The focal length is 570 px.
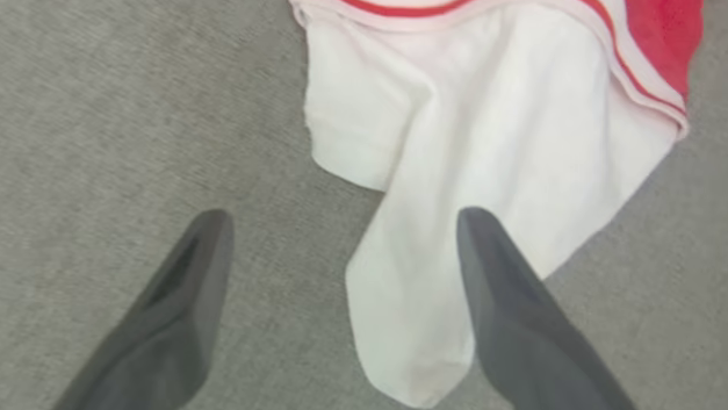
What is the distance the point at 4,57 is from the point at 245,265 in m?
0.10

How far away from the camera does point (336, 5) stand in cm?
16.6

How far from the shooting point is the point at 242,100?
0.18 m

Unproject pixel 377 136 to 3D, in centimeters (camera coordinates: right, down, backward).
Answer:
(0.4, -2.1, -17.0)

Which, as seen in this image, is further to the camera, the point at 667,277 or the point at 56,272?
the point at 667,277

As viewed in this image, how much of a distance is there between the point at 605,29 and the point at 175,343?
13.8 centimetres

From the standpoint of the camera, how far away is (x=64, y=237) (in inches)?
6.71

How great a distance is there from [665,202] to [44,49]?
0.694 feet

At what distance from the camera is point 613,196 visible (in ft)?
0.57

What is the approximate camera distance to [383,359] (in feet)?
0.57

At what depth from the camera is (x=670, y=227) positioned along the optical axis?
0.20m

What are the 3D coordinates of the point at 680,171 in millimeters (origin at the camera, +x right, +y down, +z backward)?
(112, -12, -199)

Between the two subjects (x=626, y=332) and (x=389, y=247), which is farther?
(x=626, y=332)

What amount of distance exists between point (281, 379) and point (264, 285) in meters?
0.03

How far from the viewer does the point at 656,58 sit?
178mm

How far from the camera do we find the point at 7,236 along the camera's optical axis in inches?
6.67

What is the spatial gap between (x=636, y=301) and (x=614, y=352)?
19mm

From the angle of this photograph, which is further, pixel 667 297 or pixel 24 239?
pixel 667 297

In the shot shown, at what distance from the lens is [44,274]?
16.9 cm

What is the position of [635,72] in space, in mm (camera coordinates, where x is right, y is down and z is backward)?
(83, -40, -171)

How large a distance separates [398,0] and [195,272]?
112 mm
